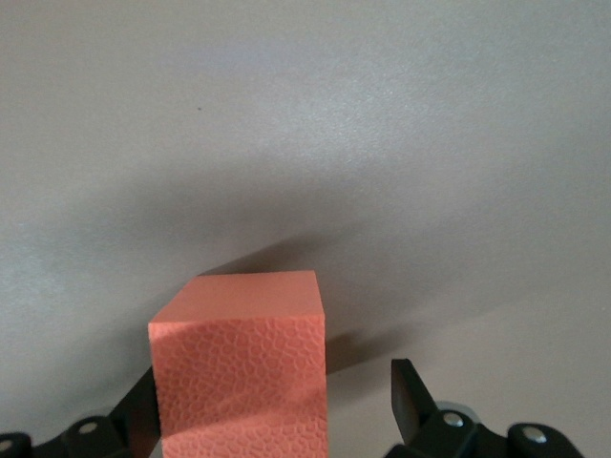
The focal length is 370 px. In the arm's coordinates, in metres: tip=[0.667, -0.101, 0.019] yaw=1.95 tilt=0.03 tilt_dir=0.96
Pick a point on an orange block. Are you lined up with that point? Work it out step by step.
Orange block: pixel (243, 368)
Where the gripper would land: (283, 364)
Offset right in the image ≈ -0.012 m
Offset up in the image ≈ 0.019 m
Image right, in the arm's axes = (cos(yaw), sin(yaw)) = (cos(1.95), sin(1.95)) = (-0.370, 0.929)
Image up, in the arm's axes = (-sin(yaw), cos(yaw)) = (-0.929, -0.370)
Move = offset right * image right + offset up * image up = -0.012 * (-0.370, 0.929) + 0.019 * (-0.929, -0.370) = (-0.013, -0.018) m
Goal = tip + move = (0.667, -0.101) + (-0.013, -0.018) = (0.654, -0.119) m
Length of the move = sqrt((-0.013)^2 + (-0.018)^2) = 0.022 m
Lined up (within 0.02 m)? 0.022 >= 0.02, so no
